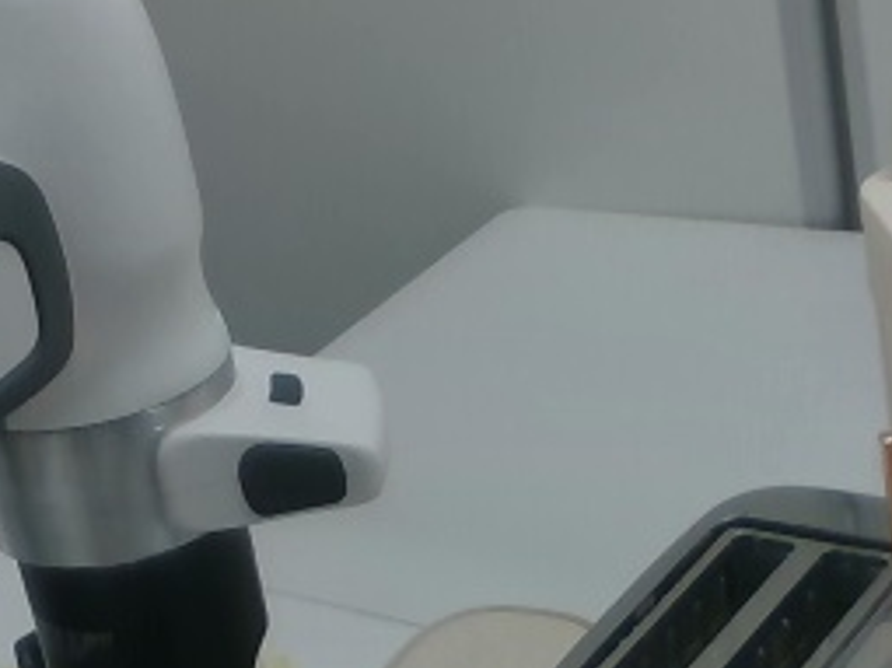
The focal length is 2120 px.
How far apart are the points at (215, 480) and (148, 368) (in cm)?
4.0
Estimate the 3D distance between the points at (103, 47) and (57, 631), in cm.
18.6
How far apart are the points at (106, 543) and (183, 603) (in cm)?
3.6
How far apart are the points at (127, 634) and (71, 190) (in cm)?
14.5
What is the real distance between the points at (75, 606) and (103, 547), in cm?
3.0
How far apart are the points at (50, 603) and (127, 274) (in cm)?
11.7
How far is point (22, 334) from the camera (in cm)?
57.1
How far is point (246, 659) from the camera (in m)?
0.685
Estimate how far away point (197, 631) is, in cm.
66.7
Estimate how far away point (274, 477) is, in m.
0.640
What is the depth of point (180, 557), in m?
0.663
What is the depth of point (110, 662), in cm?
66.6
